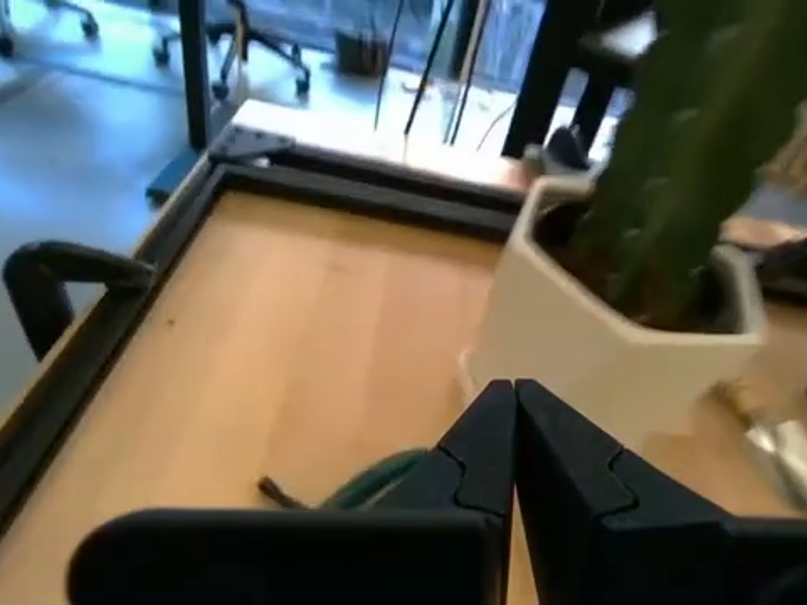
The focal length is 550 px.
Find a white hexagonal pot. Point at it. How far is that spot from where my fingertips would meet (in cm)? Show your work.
Where the fingertips would meet: at (509, 403), depth ≈ 11.0 cm
White hexagonal pot: at (627, 370), depth ≈ 24.7 cm
Ahead = object depth - fingertip depth = 24.7 - 11.0 = 13.7 cm
Right of the fingertips ≈ 6.7 cm
Down from the fingertips ≈ 0.9 cm
Total distance = sqrt(ahead^2 + right^2 + down^2) = sqrt(13.7^2 + 6.7^2 + 0.9^2) = 15.3 cm
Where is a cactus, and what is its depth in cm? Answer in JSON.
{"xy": [740, 57], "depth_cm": 19.8}
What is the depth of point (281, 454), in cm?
30.3
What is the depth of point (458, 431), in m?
0.08
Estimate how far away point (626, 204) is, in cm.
25.1
